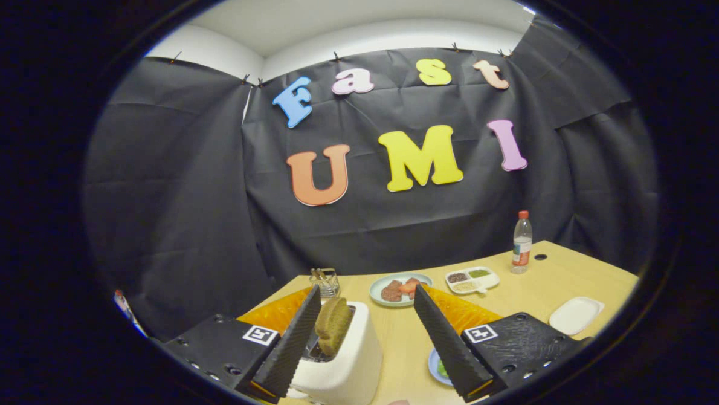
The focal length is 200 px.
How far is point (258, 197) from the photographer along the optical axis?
889 mm

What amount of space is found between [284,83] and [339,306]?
1333 millimetres

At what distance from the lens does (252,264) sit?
0.820 metres

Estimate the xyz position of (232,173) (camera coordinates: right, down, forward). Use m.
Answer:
(-0.642, -0.165, 0.813)

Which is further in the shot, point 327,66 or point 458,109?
point 327,66

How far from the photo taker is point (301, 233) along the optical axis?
3.023 ft

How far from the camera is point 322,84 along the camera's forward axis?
0.919m

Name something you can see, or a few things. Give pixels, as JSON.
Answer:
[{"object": "small wire rack", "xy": [325, 281]}, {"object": "water bottle", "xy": [522, 242]}, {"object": "white toaster", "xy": [347, 361]}, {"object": "wooden table", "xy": [548, 282]}, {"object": "white rectangular tray", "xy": [576, 314]}, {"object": "small blue plate", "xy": [433, 368]}]

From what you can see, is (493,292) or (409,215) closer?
(493,292)

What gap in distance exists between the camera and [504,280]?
1.445ft

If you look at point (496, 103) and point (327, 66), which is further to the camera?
point (327, 66)

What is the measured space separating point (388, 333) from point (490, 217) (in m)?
0.775

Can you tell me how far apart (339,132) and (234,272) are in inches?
36.83

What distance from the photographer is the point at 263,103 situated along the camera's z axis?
94.0 cm

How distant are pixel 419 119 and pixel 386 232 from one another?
2.142ft

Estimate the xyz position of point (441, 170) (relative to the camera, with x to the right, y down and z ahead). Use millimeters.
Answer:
(383, -172, 849)

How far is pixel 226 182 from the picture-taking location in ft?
2.548

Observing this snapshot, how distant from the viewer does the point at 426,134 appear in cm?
85.3
